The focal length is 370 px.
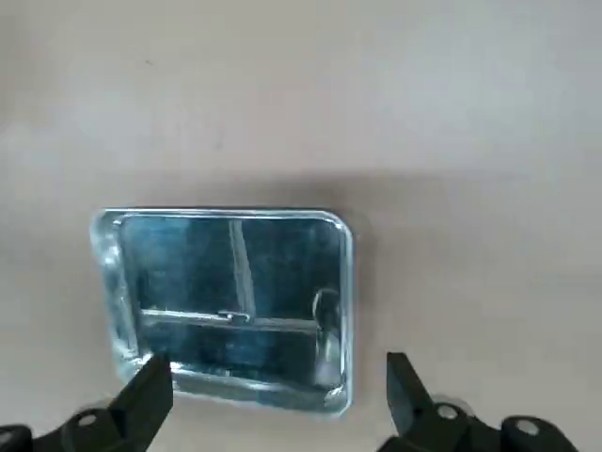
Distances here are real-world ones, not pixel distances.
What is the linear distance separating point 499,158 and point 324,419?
12.12 inches

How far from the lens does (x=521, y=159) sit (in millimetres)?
283

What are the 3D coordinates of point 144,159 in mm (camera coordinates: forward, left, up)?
(366, 159, 69)

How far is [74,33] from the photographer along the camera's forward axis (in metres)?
0.35

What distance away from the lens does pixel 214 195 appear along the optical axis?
35.6 centimetres

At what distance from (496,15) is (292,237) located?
23.7cm

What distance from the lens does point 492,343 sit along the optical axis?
32.4 cm

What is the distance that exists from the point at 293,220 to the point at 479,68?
194mm

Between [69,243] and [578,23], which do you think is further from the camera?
[69,243]

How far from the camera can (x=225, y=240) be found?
0.36 meters

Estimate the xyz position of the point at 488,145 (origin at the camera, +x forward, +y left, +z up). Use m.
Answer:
(0.287, -0.148, 0.065)

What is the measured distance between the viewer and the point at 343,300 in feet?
1.13

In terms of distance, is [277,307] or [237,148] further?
[277,307]

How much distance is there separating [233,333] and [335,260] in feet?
0.46

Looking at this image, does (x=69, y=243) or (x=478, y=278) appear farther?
(x=69, y=243)

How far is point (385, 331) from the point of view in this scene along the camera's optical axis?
34.7cm

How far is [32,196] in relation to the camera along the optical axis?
41.1 cm
